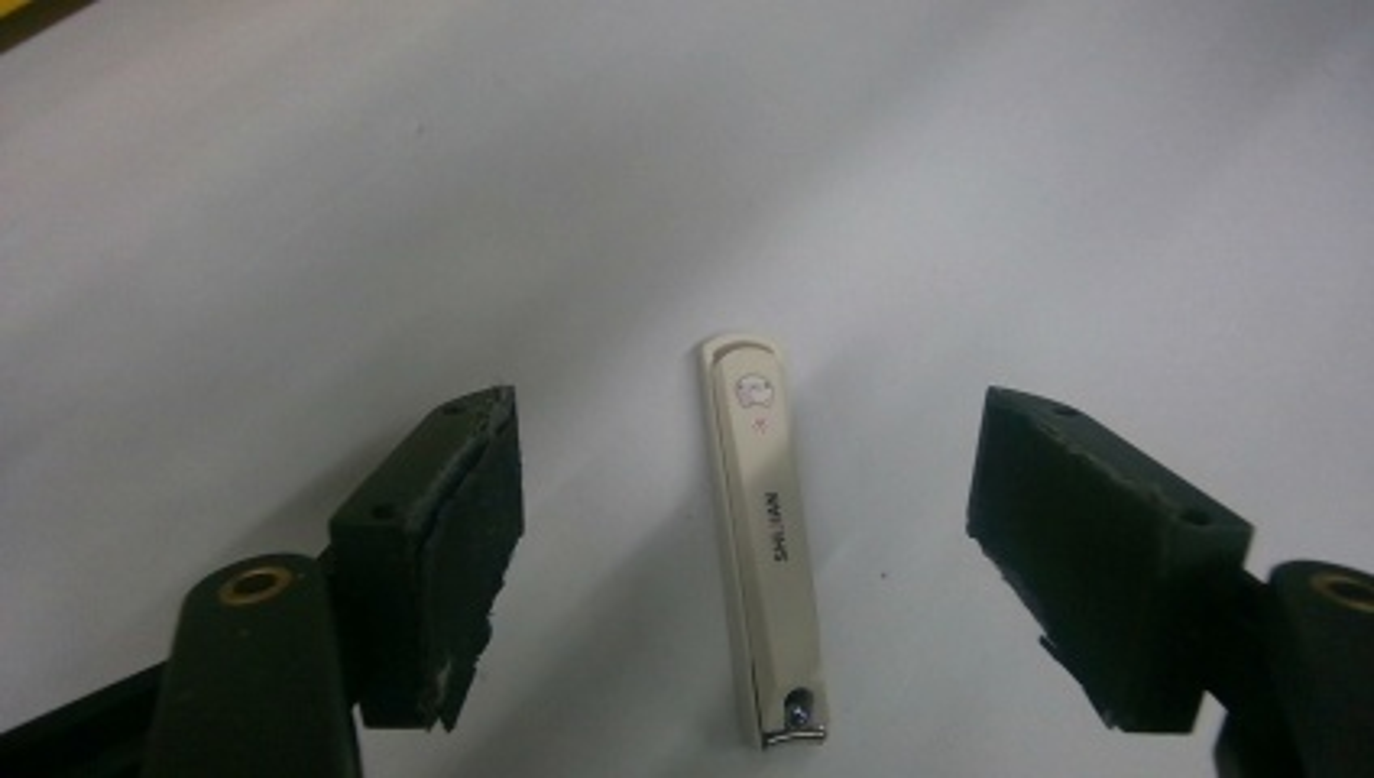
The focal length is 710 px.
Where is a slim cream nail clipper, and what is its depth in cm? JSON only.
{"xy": [769, 562], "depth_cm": 11.8}
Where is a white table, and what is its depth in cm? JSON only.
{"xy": [487, 209], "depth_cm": 14.2}
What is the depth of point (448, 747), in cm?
11.6
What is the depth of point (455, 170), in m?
0.143
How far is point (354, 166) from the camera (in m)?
0.140
